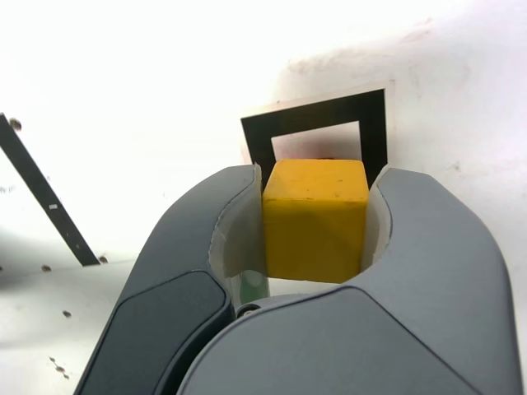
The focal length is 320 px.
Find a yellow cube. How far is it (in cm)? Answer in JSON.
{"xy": [315, 197], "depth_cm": 11.8}
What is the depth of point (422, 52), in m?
0.196
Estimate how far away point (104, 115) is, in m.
0.231
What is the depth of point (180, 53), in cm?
20.6
